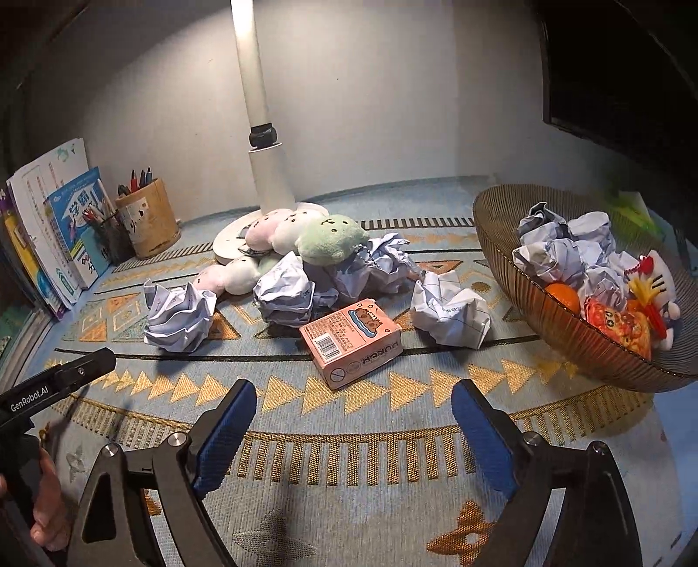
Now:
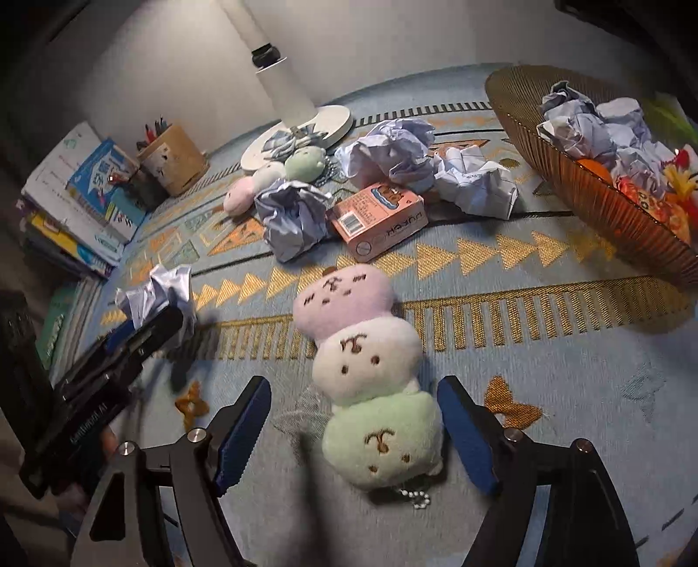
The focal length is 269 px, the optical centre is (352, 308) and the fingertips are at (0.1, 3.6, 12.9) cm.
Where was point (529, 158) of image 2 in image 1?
[503, 285]
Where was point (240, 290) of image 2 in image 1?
[199, 391]
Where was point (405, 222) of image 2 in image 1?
[381, 351]
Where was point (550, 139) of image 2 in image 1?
[524, 265]
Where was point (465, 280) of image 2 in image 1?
[437, 411]
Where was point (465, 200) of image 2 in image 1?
[441, 332]
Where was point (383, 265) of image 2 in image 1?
[355, 393]
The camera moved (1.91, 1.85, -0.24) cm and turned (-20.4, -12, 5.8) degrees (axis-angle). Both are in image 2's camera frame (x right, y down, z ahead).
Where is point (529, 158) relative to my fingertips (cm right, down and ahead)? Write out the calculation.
Match in image 1: (503, 285)
Lens distortion: too large to triangulate
Depth ≈ 11.2 cm
Right of the camera ≈ 10.2 cm
Down from the camera ≈ -8.6 cm
Offset = (right, down, depth) - fingertips = (10.2, -8.6, 11.2) - (0.1, 3.6, 12.9) = (10.1, -12.2, -1.7) cm
Between the fingers? no
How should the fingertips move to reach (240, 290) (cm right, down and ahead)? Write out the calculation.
Match in image 1: (199, 391)
Lens distortion: too large to triangulate
Depth ≈ 19.9 cm
Right of the camera ≈ -8.8 cm
Down from the camera ≈ -1.4 cm
Offset = (right, down, depth) - fingertips = (-8.8, -1.4, 19.9) - (0.1, 3.6, 12.9) = (-8.9, -5.0, 7.0) cm
Between the fingers? no
